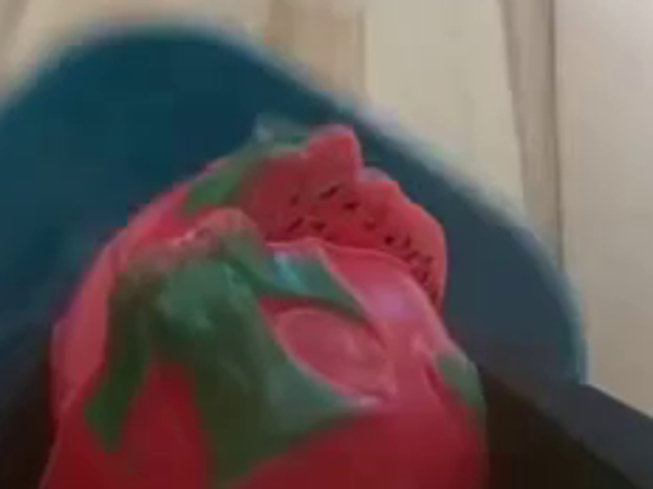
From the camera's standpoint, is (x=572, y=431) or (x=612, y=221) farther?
(x=612, y=221)

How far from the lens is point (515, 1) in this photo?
286 mm

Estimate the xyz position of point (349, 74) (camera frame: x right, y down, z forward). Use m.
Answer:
(0.005, -0.046, 0.252)

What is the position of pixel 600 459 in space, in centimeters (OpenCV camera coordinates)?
(2.1, 1.7, 7.7)

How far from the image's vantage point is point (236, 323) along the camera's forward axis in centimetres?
6.5

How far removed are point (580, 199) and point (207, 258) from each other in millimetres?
204

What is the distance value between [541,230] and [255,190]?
0.589 ft

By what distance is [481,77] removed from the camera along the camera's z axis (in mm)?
267

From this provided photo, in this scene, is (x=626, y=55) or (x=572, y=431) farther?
(x=626, y=55)

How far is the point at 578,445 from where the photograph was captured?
0.080 metres

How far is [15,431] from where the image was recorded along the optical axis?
81 mm

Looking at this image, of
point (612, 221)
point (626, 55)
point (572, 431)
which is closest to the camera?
point (572, 431)

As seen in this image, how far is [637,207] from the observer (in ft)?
0.857

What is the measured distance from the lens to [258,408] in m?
0.064

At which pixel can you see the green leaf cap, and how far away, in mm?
(216, 340), 64 mm

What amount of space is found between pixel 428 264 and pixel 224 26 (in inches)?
6.78

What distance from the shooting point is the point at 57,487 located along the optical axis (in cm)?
7.6
